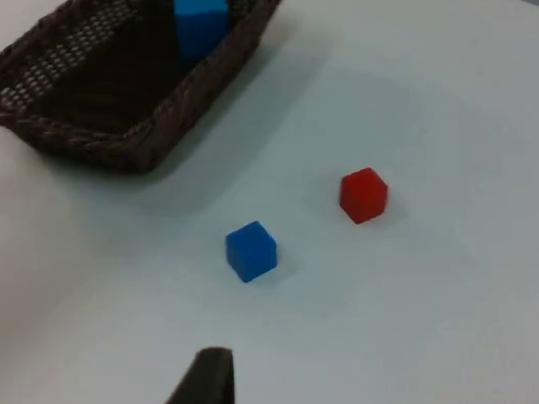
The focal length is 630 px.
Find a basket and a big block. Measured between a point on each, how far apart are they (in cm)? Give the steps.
Basket: at (56, 126), depth ≈ 49.8 cm
Big block: at (201, 20), depth ≈ 60.4 cm
Difference across the image ≈ 15.8 cm
Depth difference = 60.4 − 49.8 = 10.6 cm
Distance = √(difference across the image² + depth difference²) = √(15.8² + 10.6²) = 19.0 cm
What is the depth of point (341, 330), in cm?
44.0
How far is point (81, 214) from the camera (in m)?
0.523
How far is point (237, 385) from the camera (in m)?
0.415
